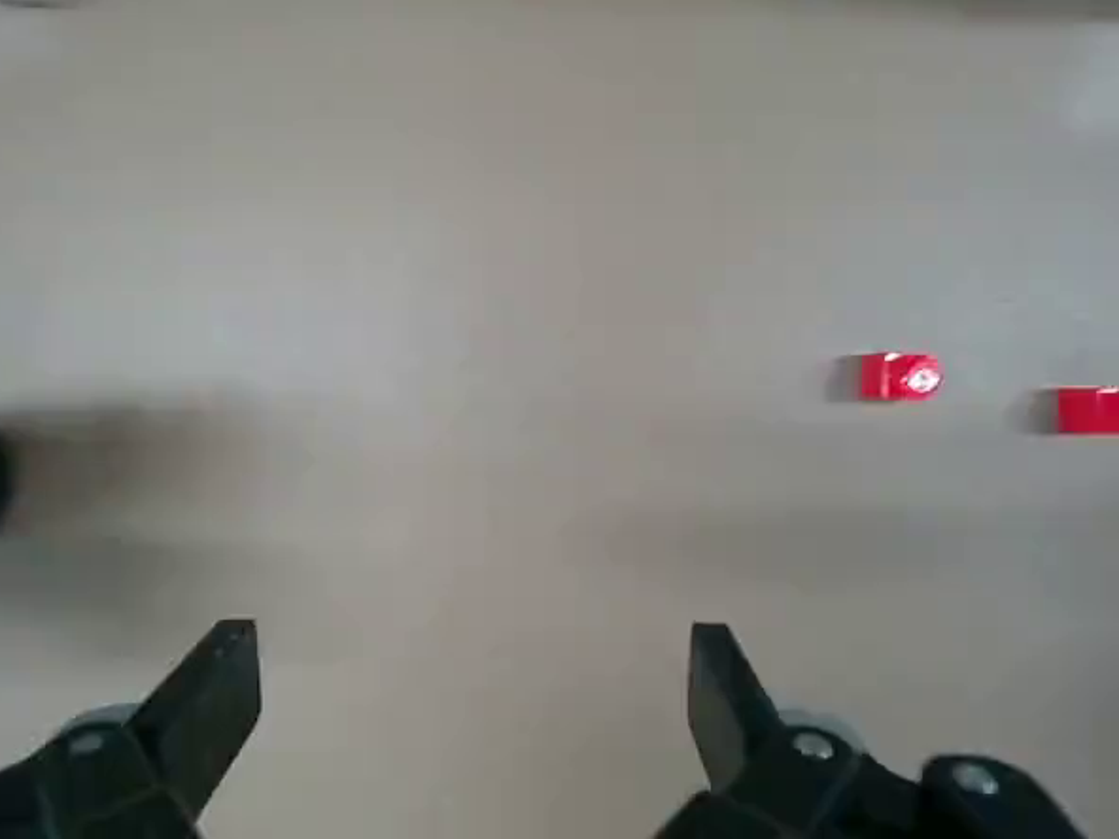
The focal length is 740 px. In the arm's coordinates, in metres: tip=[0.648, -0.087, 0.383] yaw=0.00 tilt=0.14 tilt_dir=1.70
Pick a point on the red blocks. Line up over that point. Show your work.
Red blocks: at (900, 376)
Where the gripper would land: (525, 472)
Gap right in the image ≈ 0.255 m
Gap up in the image ≈ 0.067 m
Image right, in the arm's axes = (cos(yaw), sin(yaw)) = (cos(0.00), sin(0.00)) = (1.000, 0.000)
Image up, in the arm's axes = (-sin(yaw), cos(yaw)) = (0.000, 1.000)
Move = gap right × image right + gap up × image up = 0.255 × (1.000, 0.000) + 0.067 × (0.000, 1.000) = (0.255, 0.067) m
Target = tip + move = (0.648, -0.087) + (0.255, 0.067) = (0.903, -0.020) m
Length of the move = √(0.255² + 0.067²) = 0.264 m
Lined up before the move (within 0.02 m)? 0.264 ≥ 0.02, so no
